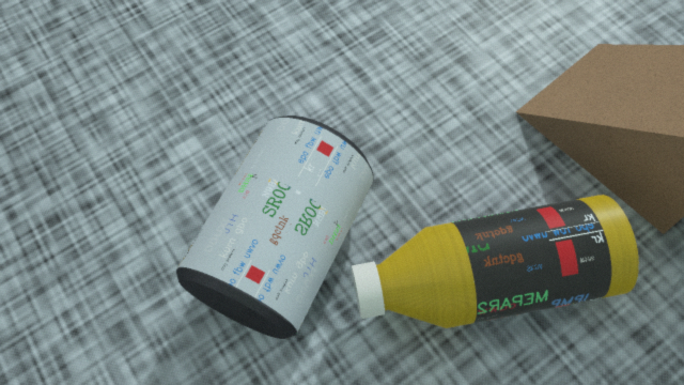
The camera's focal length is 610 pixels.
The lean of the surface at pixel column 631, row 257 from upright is 55 degrees.
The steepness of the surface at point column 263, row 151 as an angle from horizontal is 33 degrees.
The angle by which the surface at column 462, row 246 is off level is 11 degrees.
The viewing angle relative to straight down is 27 degrees.
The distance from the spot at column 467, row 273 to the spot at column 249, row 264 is 11 cm.
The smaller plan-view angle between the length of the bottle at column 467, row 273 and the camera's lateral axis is 10 degrees.
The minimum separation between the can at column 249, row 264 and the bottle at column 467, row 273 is 1 cm.
